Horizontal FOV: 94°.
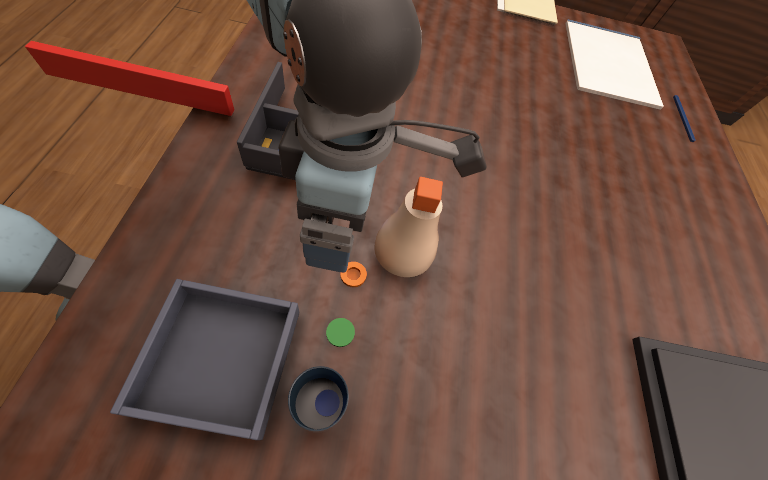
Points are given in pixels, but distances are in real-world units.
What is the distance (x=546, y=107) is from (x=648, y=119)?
0.291m

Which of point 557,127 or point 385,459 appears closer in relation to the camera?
point 385,459

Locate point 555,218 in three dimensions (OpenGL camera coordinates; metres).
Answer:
(0.353, 0.044, -0.735)

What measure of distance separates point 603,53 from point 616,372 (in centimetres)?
93.5

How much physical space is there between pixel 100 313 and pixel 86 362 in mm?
69

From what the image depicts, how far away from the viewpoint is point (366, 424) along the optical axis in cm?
50.2

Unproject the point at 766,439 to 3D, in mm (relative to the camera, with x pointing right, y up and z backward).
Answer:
(580, -303, -541)

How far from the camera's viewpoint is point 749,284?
2.375 ft

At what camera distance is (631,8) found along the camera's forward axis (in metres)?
1.821

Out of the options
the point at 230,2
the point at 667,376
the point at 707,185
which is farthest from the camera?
the point at 230,2

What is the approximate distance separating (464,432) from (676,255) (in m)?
0.586

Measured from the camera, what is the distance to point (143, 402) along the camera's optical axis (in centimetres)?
47.0

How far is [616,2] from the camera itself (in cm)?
180.9

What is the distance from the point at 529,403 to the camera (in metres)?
0.548

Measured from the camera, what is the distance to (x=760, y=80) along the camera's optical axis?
2.020m

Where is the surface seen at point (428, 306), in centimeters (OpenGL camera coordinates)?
(7.5, -11.2, -60.1)

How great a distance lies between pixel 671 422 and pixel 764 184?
2414mm

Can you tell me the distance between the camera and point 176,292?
511 millimetres

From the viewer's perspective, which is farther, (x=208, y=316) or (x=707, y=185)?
(x=707, y=185)

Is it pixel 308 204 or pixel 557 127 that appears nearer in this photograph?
pixel 308 204

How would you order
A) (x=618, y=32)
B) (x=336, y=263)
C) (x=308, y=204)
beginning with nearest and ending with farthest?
(x=308, y=204), (x=336, y=263), (x=618, y=32)

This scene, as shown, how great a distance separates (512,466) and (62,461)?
1.900 feet

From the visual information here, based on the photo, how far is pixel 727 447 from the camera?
52.7cm
